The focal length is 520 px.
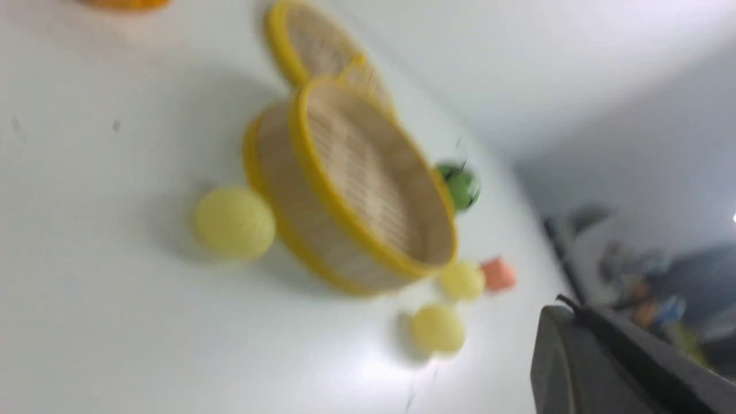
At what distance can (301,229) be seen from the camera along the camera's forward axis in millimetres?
394

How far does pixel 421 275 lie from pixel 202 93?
0.776 ft

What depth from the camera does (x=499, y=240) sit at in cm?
95.1

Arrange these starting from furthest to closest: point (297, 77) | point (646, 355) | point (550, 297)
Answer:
point (550, 297), point (297, 77), point (646, 355)

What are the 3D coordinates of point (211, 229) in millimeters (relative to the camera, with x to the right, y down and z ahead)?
(-101, 10, 331)

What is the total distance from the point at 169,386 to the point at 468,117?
918mm

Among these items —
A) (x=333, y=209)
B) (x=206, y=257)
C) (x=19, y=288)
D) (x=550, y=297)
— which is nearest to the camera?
(x=19, y=288)

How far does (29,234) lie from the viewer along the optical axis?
0.851 ft

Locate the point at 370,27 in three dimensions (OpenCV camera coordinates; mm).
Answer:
(-2, -303, 846)

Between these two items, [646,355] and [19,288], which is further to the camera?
[19,288]

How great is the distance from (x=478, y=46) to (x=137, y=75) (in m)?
0.679

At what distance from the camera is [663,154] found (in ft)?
4.032

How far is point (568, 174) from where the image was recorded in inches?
51.56

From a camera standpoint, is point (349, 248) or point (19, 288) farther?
point (349, 248)

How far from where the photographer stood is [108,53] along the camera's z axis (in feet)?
1.212

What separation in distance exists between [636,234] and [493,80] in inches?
24.19

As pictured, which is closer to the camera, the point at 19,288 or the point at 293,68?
the point at 19,288

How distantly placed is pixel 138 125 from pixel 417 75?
0.676m

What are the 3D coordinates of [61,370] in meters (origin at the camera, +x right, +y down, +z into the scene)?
(-0.142, 0.072, 0.239)

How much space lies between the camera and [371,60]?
2.732 feet

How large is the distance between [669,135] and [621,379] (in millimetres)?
1309

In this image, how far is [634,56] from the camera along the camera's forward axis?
3.376 ft

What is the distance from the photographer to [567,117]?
1165 mm
